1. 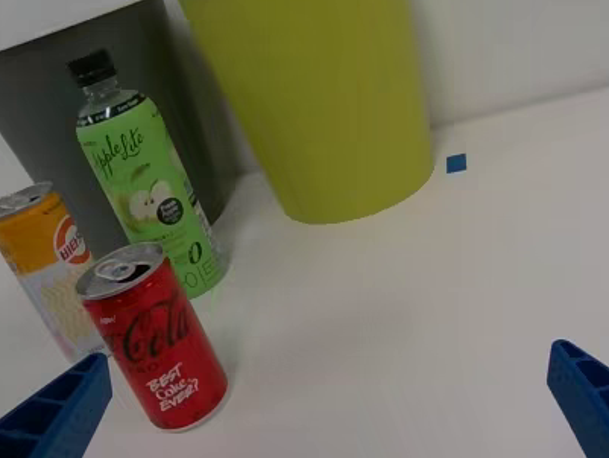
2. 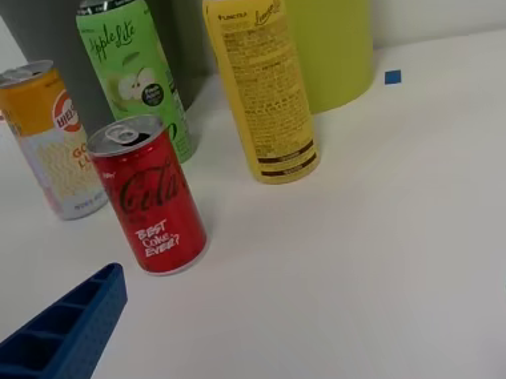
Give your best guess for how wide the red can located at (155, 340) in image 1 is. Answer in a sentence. Edge to edge, the red can located at (155, 340) in image 1 spans 50 millimeters.
